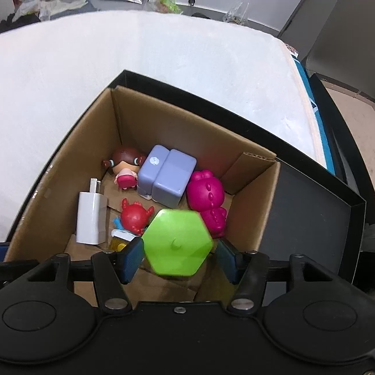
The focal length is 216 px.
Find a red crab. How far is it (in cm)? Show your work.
Position in the image: (135, 217)
Edges: (130, 232), (139, 202)
Size in the image = sqrt((139 - 130)^2 + (232 - 202)^2) = 31 px
True size ≈ 3.2 cm
Depth = focal length * true size / size in the image = 216 * 3.2 / 31 = 22.3 cm
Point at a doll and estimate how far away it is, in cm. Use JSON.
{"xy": [124, 167], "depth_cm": 21.6}
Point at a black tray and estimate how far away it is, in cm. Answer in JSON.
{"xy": [318, 202], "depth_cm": 28.1}
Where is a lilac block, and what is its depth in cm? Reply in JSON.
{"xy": [166, 179], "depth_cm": 20.0}
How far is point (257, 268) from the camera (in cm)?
8.1
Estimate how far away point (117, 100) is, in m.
0.178
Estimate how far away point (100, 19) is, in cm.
32.4
